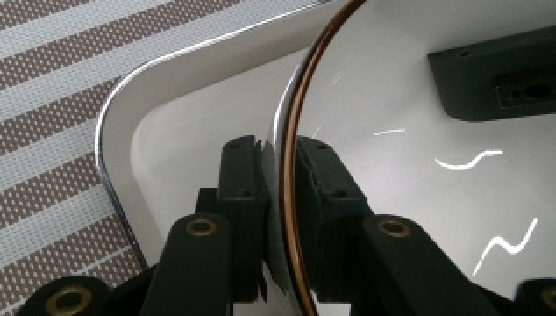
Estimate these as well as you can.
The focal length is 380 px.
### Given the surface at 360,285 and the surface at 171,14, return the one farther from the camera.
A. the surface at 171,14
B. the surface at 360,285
A

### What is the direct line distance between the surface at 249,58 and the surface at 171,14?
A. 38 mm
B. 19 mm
A

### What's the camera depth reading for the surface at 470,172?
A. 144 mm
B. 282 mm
A

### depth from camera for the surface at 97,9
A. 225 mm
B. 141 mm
B

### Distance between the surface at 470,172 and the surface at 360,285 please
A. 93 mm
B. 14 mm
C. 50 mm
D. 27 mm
A

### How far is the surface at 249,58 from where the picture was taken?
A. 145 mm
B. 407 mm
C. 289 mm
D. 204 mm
A

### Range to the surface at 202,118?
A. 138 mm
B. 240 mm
A

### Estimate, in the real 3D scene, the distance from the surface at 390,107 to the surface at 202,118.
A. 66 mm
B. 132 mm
A

